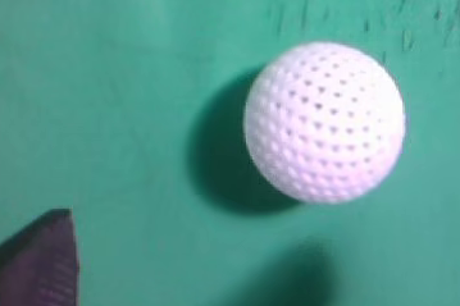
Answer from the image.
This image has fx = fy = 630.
**Can the hand, opened 20 millimetres, get around the ball?**
no

**Say the depth of the ball. (in millimeters) No need to be exact. Reply in plain English.**
About 142 millimetres from the camera.

